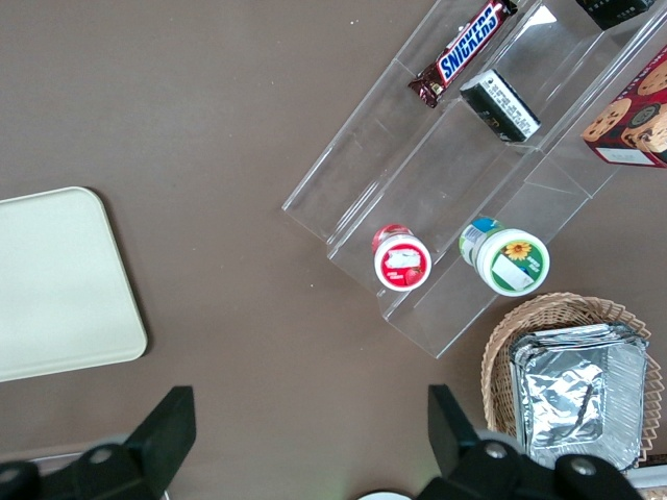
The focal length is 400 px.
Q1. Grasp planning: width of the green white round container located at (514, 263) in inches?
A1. 2.0 inches.

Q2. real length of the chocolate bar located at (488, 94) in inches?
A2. 3.1 inches.

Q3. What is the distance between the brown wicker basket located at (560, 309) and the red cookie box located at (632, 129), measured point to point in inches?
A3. 11.8 inches.

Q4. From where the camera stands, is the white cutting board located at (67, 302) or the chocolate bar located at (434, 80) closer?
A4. The chocolate bar.

